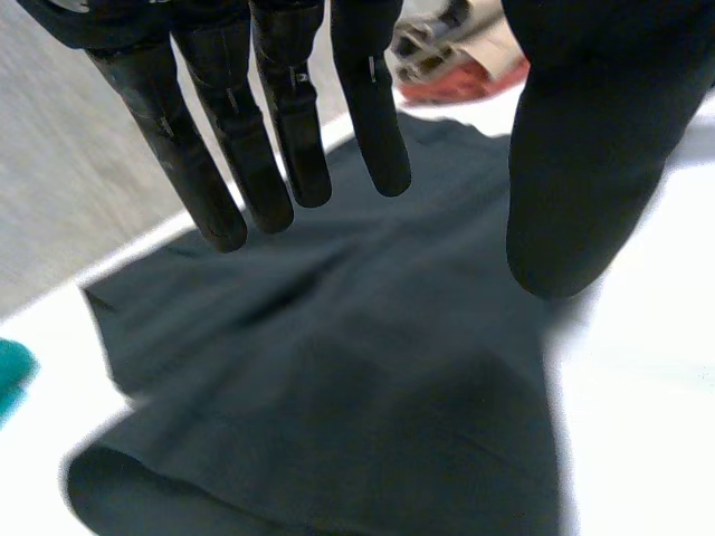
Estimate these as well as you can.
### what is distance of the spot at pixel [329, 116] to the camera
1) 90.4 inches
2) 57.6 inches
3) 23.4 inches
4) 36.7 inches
4

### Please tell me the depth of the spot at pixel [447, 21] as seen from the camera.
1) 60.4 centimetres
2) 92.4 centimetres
1

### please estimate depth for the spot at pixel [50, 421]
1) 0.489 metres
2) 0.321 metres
2

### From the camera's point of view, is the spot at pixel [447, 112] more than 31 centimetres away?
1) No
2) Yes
2

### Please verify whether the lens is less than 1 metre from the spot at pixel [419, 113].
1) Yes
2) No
1

